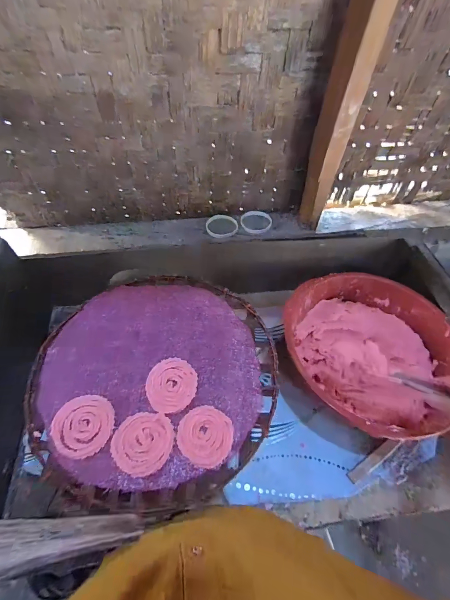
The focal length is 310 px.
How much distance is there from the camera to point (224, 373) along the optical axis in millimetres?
502

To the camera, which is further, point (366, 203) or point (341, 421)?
point (366, 203)

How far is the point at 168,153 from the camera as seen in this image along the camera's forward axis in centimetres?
73.6

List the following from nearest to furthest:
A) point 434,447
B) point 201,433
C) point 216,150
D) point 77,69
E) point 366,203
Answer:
point 201,433 → point 77,69 → point 434,447 → point 216,150 → point 366,203

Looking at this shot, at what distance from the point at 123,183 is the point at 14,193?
27.3 centimetres

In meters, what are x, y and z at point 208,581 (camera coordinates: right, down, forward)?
(-0.014, 0.250, 0.275)

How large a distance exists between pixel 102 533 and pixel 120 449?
173 millimetres

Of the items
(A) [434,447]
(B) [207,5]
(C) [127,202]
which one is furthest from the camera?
(C) [127,202]

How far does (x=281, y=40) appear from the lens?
0.577m

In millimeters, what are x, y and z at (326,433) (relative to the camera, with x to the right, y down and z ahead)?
(214, 281, 650)

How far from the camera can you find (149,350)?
0.516 metres

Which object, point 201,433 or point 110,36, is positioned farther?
point 110,36

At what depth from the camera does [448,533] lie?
1.142m

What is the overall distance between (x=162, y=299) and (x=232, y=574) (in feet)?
1.362

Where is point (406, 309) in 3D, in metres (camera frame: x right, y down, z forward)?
(0.434, 0.024, 0.739)

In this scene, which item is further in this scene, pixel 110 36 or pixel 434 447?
pixel 434 447

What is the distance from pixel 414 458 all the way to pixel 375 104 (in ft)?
2.569

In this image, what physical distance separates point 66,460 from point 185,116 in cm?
67.0

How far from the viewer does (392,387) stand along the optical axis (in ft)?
2.376

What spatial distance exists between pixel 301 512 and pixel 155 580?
1.238 feet

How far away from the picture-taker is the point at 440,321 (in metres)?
0.688

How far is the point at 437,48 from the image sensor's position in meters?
0.643

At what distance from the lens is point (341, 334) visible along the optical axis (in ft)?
2.386
